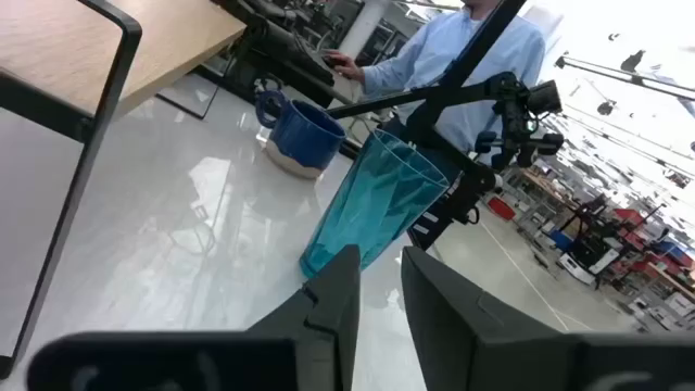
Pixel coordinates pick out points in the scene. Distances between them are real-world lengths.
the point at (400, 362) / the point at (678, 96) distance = 12.6 feet
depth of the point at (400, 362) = 1.0 feet
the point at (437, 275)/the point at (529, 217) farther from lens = the point at (529, 217)
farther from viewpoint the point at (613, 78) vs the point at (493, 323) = the point at (613, 78)
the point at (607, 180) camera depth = 10.6 feet
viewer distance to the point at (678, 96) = 9.4 feet
